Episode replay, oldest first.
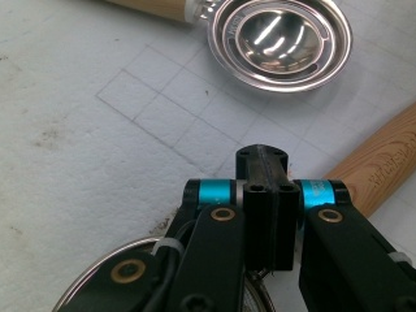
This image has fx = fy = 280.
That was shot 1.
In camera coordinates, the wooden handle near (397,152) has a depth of 10.7 centimeters.
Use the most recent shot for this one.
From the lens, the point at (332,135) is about 13.4 centimeters away.
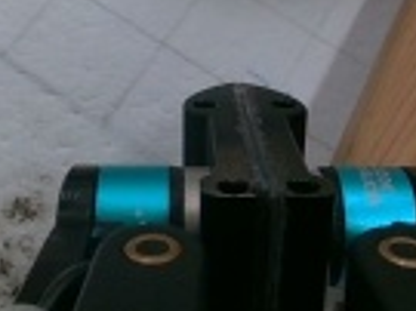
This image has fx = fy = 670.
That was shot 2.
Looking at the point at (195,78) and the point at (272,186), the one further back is the point at (195,78).
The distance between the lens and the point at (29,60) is 12.6 centimeters.
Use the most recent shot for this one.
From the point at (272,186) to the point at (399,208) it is 1.5 centimeters.
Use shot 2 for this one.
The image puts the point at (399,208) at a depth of 8.0 centimeters.
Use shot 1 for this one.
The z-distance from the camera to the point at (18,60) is 15.3 centimeters.
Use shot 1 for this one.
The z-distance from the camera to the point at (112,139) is 13.5 centimeters.
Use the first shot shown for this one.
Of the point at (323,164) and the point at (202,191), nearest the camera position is the point at (202,191).
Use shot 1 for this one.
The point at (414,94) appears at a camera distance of 14.2 centimeters.
